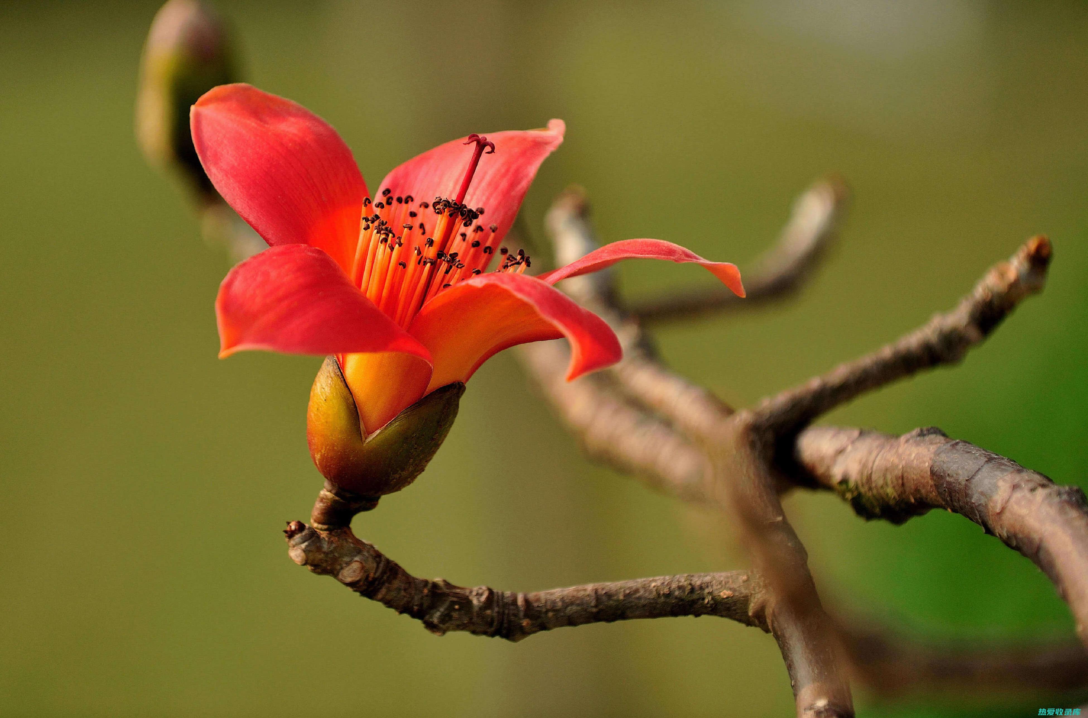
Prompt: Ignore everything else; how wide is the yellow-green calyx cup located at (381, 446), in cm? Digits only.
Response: 3.1

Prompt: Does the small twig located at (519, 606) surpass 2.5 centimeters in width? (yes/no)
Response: no

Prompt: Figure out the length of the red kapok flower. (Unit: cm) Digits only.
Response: 12.3

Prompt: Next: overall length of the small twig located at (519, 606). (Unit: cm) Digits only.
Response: 10.3

